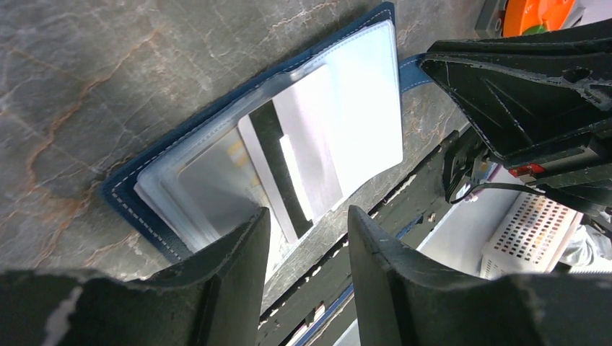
measured fingertip distance to the strap at (x=413, y=77) ... 13 cm
depth to the dark blue wallet ... 11 cm
required lateral move for the dark blue wallet ... left
